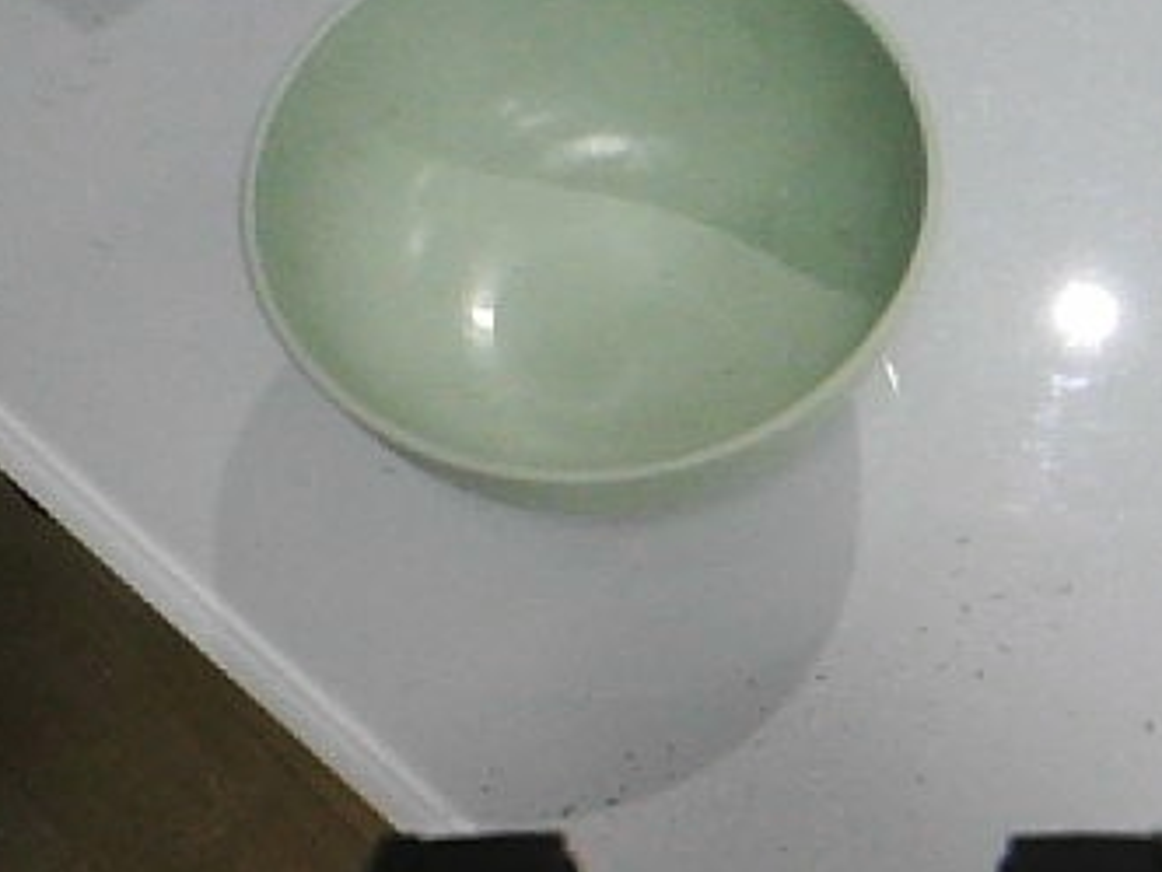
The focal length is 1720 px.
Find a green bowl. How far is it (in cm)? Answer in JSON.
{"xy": [586, 190], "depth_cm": 37.9}
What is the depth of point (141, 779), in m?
1.109
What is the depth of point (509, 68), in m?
0.372
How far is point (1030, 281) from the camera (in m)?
0.388
